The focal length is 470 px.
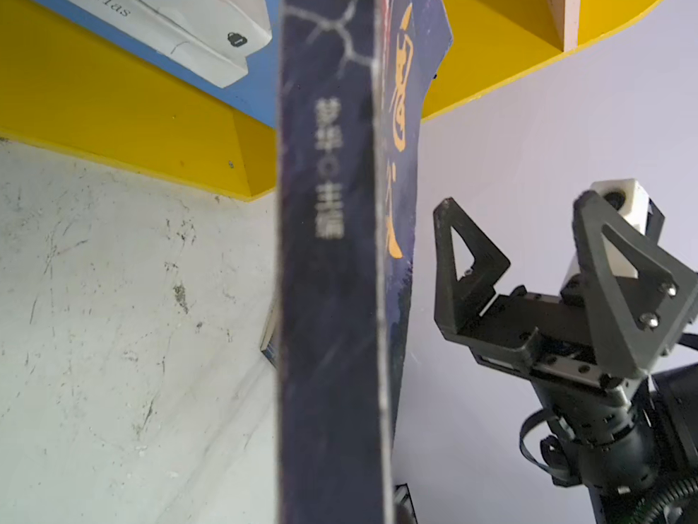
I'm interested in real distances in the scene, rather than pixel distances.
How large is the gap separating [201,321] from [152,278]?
0.218 feet

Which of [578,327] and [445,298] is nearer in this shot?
[578,327]

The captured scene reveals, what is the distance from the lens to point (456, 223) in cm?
30.7

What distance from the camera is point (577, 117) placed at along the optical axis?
69.6cm

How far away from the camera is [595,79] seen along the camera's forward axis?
68.6 centimetres

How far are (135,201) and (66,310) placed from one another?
0.418 ft

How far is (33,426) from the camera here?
31.2 cm

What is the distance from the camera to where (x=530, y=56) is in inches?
18.66

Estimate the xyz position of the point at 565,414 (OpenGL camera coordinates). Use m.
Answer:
(0.132, -0.087, -0.289)

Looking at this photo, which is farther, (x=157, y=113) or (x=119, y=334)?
(x=157, y=113)

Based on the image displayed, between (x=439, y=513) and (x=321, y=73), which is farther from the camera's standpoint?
(x=439, y=513)

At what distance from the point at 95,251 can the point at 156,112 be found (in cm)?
16.9

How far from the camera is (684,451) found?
28.2 cm

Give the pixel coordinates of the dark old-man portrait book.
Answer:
(330,283)

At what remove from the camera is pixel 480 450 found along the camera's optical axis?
76.4cm

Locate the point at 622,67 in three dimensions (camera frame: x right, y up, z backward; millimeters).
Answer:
(389, 258, -673)

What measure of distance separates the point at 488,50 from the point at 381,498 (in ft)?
1.695

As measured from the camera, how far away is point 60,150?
38.7 cm
